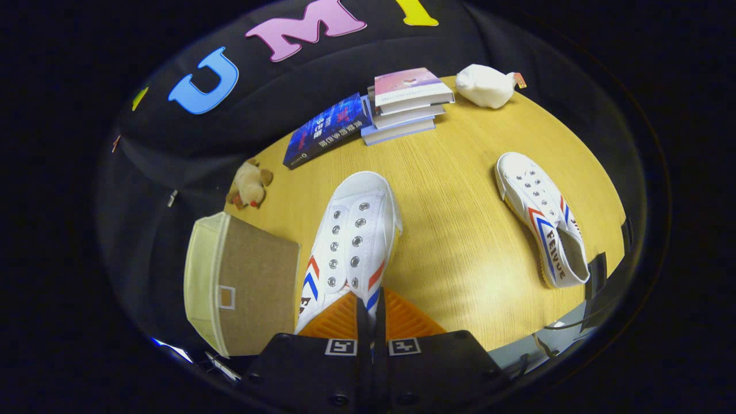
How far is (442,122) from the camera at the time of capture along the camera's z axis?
1.192 feet

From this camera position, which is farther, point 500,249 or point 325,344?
point 500,249

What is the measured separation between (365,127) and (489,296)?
0.437m

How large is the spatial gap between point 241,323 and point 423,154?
1.485 ft

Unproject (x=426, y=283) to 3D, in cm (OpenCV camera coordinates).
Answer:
(7.5, 10.8, 23.7)

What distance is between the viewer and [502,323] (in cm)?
16.4

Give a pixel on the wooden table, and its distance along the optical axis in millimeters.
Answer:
[460, 241], 245 millimeters

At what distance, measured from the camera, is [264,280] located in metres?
0.246

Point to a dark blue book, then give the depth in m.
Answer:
[328,131], 0.397 m

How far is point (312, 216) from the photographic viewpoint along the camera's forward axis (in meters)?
0.374

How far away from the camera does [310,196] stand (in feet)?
1.322

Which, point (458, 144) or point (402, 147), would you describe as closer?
point (458, 144)

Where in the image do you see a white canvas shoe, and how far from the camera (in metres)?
(352, 233), 0.155 metres

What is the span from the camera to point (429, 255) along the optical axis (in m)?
0.253

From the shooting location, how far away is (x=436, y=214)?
0.278 m

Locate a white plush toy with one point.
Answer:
(486, 86)

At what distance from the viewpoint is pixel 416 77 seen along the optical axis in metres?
0.349

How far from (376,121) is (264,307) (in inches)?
17.79

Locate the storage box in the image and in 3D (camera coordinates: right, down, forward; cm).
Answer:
[244, 282], at (-18.4, 11.1, 20.9)

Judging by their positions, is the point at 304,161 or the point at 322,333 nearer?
the point at 322,333

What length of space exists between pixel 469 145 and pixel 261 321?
511 millimetres

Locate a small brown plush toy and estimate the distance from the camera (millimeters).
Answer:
(250,183), 464 millimeters

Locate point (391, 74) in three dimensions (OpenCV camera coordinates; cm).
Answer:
(5.8, -48.3, 41.3)
